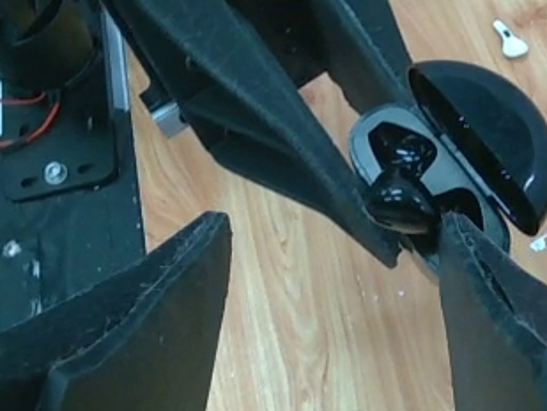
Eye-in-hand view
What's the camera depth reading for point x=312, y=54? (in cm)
Point x=312, y=54 sits about 22.5 centimeters away.
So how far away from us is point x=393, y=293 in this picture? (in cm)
39.3 centimeters from the camera.
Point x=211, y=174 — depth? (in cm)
44.1 centimeters or so.
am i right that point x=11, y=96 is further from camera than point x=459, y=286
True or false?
True.
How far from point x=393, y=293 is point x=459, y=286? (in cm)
28.0 centimeters
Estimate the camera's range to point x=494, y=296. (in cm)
About 9.5 centimeters from the camera.
